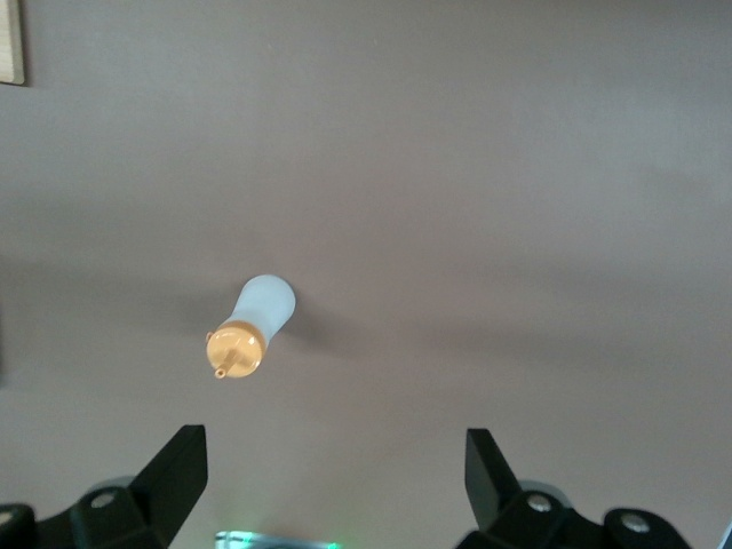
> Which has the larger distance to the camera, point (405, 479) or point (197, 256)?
Point (405, 479).
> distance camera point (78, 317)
59.0 centimeters.
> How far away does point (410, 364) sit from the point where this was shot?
59.9 centimeters.
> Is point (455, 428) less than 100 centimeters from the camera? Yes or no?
Yes.
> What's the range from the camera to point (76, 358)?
60.6 centimeters.
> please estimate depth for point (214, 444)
64.1 centimeters.
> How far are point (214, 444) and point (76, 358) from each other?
22.5 centimeters.
